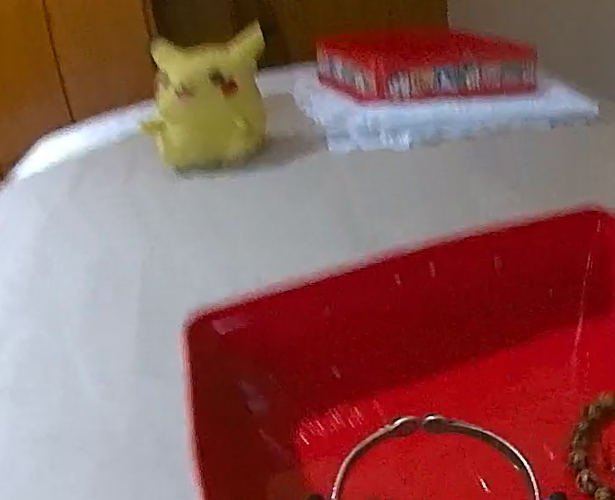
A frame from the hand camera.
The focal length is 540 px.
How far is the white table @ (40, 384) from where the picture was taken? Reply in plain English. Measured from the camera, the white table @ (40, 384) is 0.354 m away.
Can you tell how far the spot at (225, 70) is from the camera? Reply in plain English. The spot at (225, 70) has a depth from the camera of 0.566 m.
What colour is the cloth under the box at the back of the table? The cloth is white.
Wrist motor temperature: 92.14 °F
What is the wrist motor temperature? 92.14 °F
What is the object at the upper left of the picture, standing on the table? It is a small toy figure that looks like Pikachu.
Is the red tray @ (402, 287) nearer to the camera than the spot at (125, 3), or the other way round? Reply in plain English. When the spot at (125, 3) and the red tray @ (402, 287) are compared by distance to the camera, the closer is the red tray @ (402, 287).
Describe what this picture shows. A pale table holds a red tray with bracelet-like items in it, with a yellow toy figure and a red box on a lacy white cloth further back.
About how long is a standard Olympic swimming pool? 50 metres
Using depth, how far is the white table @ (40, 384) from the red tray @ (402, 287)? Reply in plain English. distance from the white table @ (40, 384) to the red tray @ (402, 287) is roughly 0.267 m
